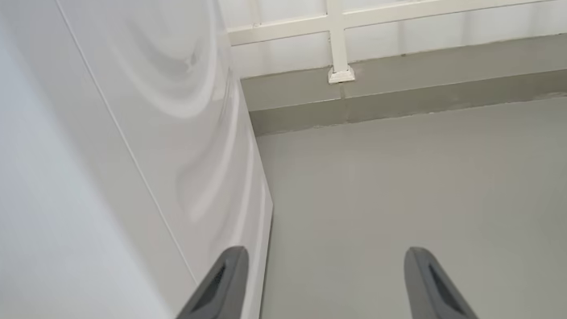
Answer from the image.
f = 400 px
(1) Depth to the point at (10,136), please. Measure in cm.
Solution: 23.4 cm
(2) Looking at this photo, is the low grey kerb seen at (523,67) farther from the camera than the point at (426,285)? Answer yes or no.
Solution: yes
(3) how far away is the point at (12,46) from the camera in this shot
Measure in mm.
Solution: 209 mm
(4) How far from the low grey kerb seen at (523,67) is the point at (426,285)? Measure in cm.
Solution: 108.4 cm
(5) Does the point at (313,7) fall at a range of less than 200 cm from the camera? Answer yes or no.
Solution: yes
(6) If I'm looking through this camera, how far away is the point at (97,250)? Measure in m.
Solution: 0.283 m
